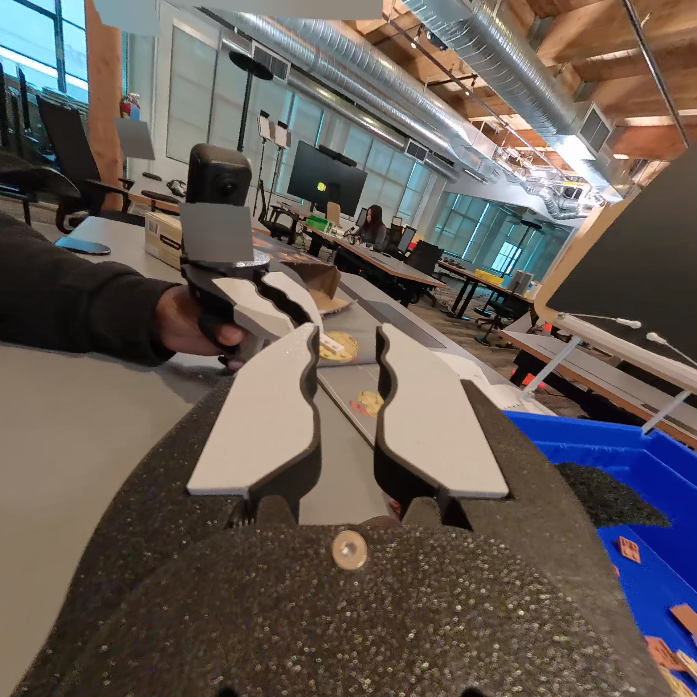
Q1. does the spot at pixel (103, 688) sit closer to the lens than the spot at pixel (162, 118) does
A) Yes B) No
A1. A

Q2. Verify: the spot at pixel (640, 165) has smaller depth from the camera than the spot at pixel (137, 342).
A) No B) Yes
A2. A

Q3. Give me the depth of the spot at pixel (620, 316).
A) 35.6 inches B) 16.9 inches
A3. B

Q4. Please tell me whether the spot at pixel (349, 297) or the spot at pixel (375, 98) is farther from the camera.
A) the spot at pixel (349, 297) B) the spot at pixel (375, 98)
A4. B

